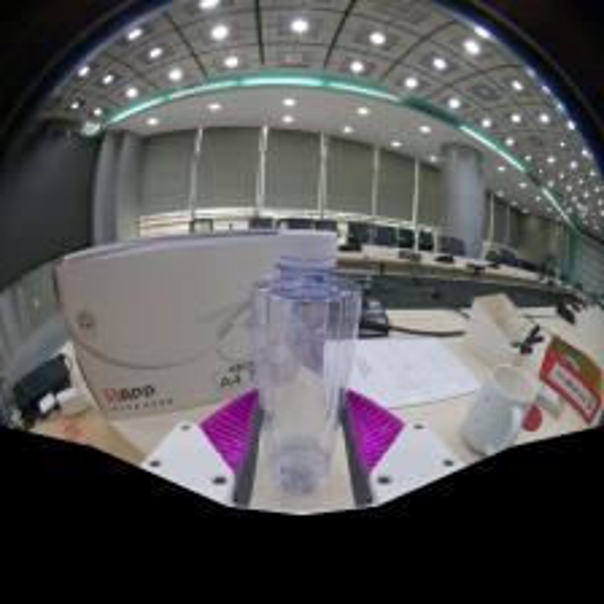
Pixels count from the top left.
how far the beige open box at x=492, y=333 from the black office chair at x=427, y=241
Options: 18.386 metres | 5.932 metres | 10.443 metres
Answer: 5.932 metres
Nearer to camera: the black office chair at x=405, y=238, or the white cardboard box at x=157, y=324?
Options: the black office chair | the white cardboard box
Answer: the white cardboard box
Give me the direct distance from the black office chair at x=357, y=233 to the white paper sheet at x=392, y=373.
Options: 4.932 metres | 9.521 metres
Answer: 4.932 metres
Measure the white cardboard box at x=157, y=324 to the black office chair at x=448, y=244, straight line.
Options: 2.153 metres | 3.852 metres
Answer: 3.852 metres
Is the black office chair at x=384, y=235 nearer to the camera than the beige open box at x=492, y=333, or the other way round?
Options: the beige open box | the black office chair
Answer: the beige open box
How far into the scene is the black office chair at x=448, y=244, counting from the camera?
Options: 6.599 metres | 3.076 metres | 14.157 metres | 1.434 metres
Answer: 3.076 metres
